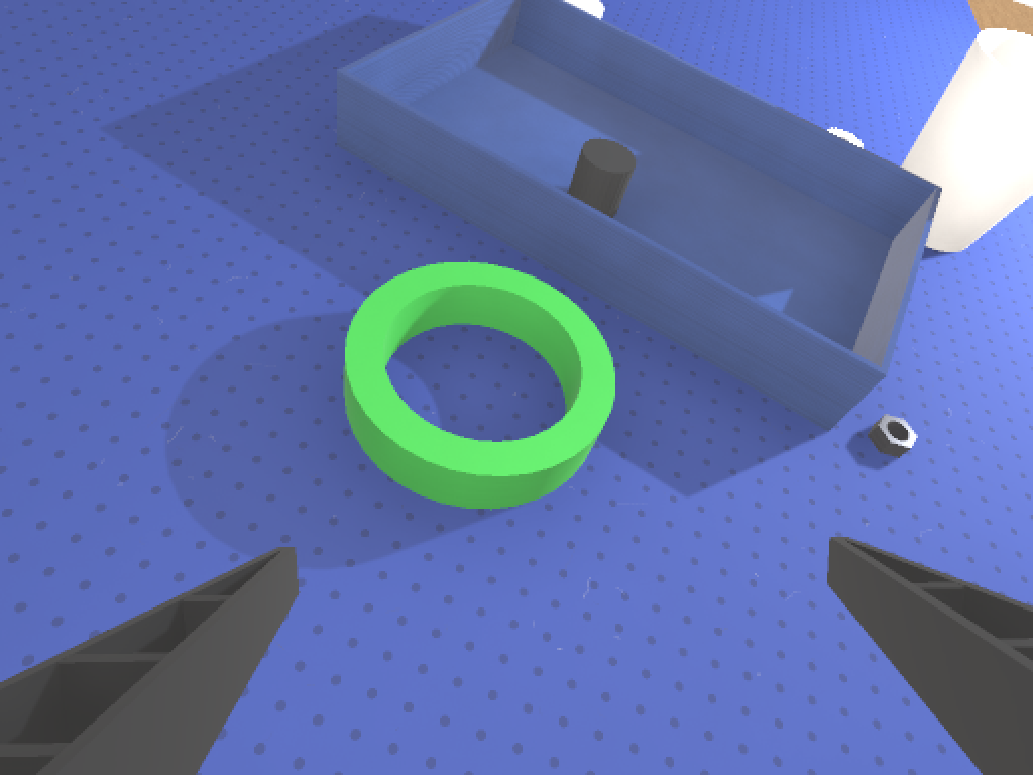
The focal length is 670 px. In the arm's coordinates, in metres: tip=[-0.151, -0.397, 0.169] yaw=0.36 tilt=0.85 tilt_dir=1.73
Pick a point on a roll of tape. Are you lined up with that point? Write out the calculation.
Roll of tape: at (450, 457)
Going straight down, the gripper lands at: (480, 688)
Gap right in the picture ≈ -0.016 m
Gap up in the picture ≈ 0.066 m
Picture right, in the arm's axes = (cos(yaw), sin(yaw)) = (cos(0.36), sin(0.36)) = (0.936, 0.352)
Picture up, in the arm's axes = (-sin(yaw), cos(yaw)) = (-0.352, 0.936)
Move = gap right * picture right + gap up * picture up = -0.016 * (0.936, 0.352) + 0.066 * (-0.352, 0.936) = (-0.038, 0.056) m
New position = tip + move = (-0.151, -0.397) + (-0.038, 0.056) = (-0.189, -0.341) m
Distance to move = sqrt((-0.038)^2 + 0.056^2) = 0.068 m
Lined up (within 0.02 m)? 0.068 >= 0.02, so no
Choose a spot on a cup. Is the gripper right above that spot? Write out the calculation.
Cup: at (979, 140)
Going straight down, the gripper lands at: (480, 688)
Gap right in the picture ≈ 0.251 m
Gap up in the picture ≈ 0.269 m
Picture right, in the arm's axes = (cos(yaw), sin(yaw)) = (cos(0.36), sin(0.36)) = (0.936, 0.352)
Picture up, in the arm's axes = (-sin(yaw), cos(yaw)) = (-0.352, 0.936)
Move = gap right * picture right + gap up * picture up = 0.251 * (0.936, 0.352) + 0.269 * (-0.352, 0.936) = (0.140, 0.340) m
New position = tip + move = (-0.151, -0.397) + (0.140, 0.340) = (-0.011, -0.057) m
Distance to move = sqrt(0.140^2 + 0.340^2) = 0.368 m
Lined up (within 0.02 m)? 0.368 >= 0.02, so no
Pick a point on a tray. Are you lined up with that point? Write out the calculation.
Tray: at (684, 192)
Going straight down, the gripper lands at: (480, 688)
Gap right in the picture ≈ 0.111 m
Gap up in the picture ≈ 0.272 m
Picture right, in the arm's axes = (cos(yaw), sin(yaw)) = (cos(0.36), sin(0.36)) = (0.936, 0.352)
Picture up, in the arm's axes = (-sin(yaw), cos(yaw)) = (-0.352, 0.936)
Move = gap right * picture right + gap up * picture up = 0.111 * (0.936, 0.352) + 0.272 * (-0.352, 0.936) = (0.008, 0.294) m
New position = tip + move = (-0.151, -0.397) + (0.008, 0.294) = (-0.143, -0.103) m
Distance to move = sqrt(0.008^2 + 0.294^2) = 0.294 m
Lined up (within 0.02 m)? 0.294 >= 0.02, so no
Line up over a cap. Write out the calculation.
Cap: at (602, 174)
Going straight down, the gripper lands at: (480, 688)
Gap right in the picture ≈ 0.049 m
Gap up in the picture ≈ 0.233 m
Picture right, in the arm's axes = (cos(yaw), sin(yaw)) = (cos(0.36), sin(0.36)) = (0.936, 0.352)
Picture up, in the arm's axes = (-sin(yaw), cos(yaw)) = (-0.352, 0.936)
Move = gap right * picture right + gap up * picture up = 0.049 * (0.936, 0.352) + 0.233 * (-0.352, 0.936) = (-0.036, 0.235) m
New position = tip + move = (-0.151, -0.397) + (-0.036, 0.235) = (-0.187, -0.162) m
Distance to move = sqrt((-0.036)^2 + 0.235^2) = 0.238 m
Lined up before the move (within 0.02 m)? 0.238 >= 0.02, so no
